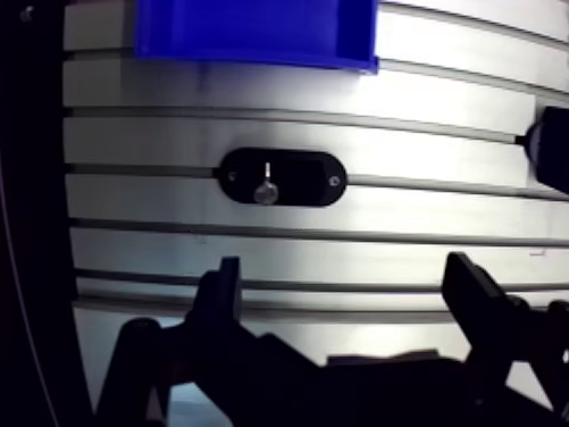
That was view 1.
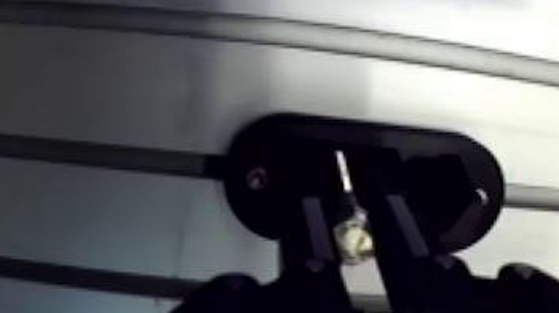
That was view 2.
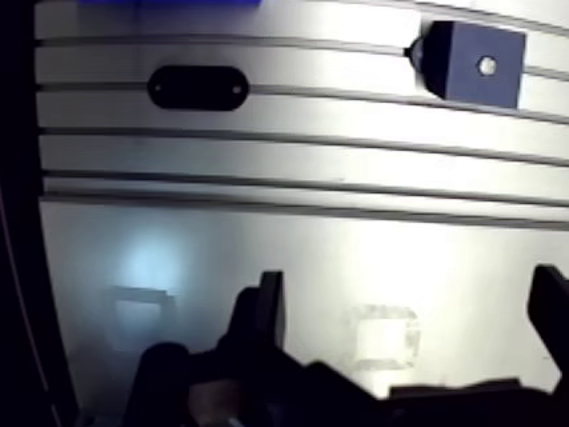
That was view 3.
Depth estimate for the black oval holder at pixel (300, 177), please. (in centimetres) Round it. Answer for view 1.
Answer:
~35 cm.
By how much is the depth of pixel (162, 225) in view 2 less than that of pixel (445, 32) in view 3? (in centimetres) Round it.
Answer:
21 cm.
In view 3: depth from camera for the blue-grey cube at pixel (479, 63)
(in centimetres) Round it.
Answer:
~43 cm.
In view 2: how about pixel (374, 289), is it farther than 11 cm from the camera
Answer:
Yes.
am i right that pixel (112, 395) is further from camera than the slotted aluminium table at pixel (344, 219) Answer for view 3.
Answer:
Yes.
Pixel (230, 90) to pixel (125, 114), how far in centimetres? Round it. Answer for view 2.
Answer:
~4 cm.
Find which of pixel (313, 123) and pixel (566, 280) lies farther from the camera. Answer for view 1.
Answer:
Pixel (566, 280).
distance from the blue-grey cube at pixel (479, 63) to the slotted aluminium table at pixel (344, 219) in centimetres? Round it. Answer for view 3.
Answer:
~22 cm.
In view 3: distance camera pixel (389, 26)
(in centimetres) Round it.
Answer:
~49 cm.
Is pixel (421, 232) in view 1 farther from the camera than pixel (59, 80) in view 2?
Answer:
Yes.
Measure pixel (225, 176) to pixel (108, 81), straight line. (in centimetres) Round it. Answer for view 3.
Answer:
~17 cm.
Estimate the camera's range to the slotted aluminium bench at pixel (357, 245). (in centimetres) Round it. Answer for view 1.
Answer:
~38 cm.
